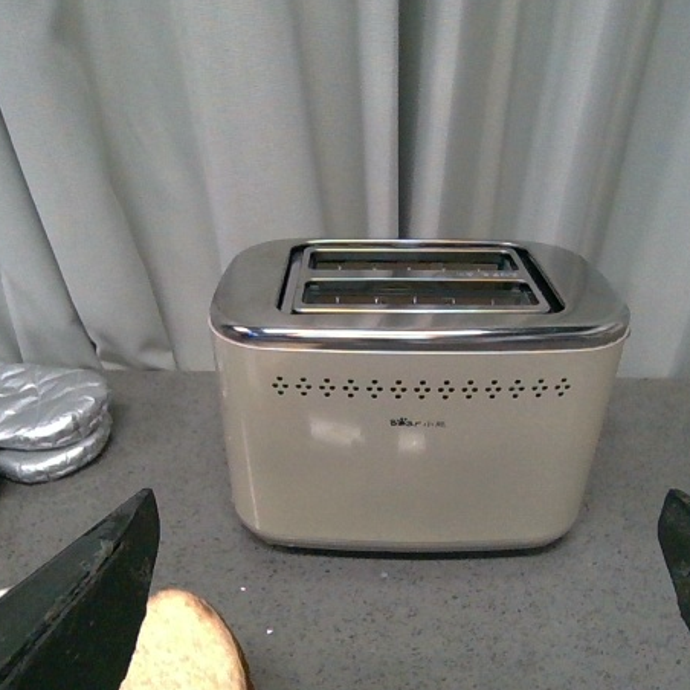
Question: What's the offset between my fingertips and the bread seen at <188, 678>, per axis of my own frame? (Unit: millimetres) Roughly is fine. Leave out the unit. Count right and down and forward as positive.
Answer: -82, 196, 96

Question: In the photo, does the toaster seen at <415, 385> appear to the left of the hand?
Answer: no

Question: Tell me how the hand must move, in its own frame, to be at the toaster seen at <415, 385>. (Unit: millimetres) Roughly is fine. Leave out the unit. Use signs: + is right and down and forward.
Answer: 30, 109, 215

